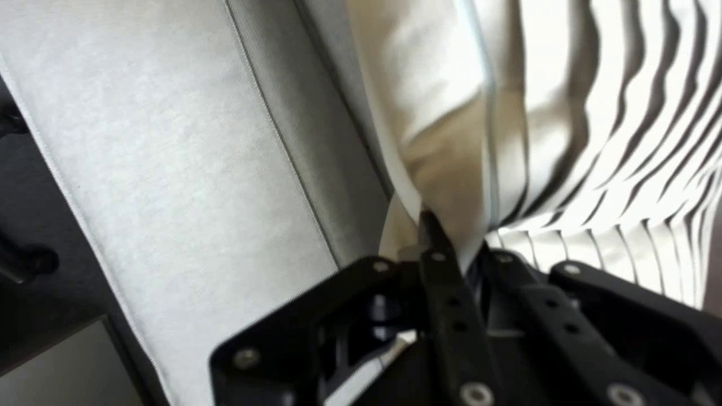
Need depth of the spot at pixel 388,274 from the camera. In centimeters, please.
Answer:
11.8
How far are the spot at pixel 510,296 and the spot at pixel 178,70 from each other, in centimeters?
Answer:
28.8
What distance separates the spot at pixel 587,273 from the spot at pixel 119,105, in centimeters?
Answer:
31.3
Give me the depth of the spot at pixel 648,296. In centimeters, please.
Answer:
10.8
